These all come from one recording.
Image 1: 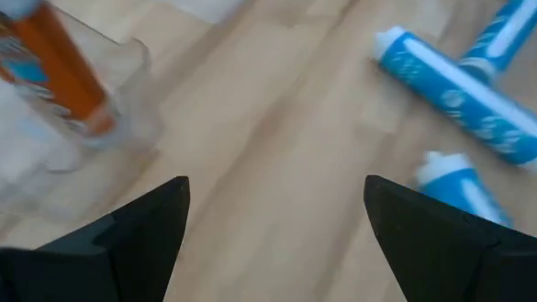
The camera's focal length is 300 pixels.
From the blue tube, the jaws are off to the left as seen in the photo.
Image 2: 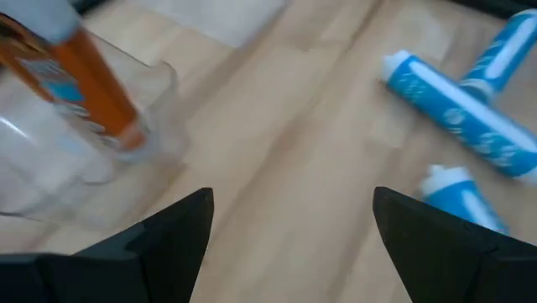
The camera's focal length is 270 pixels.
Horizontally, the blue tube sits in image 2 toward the right.
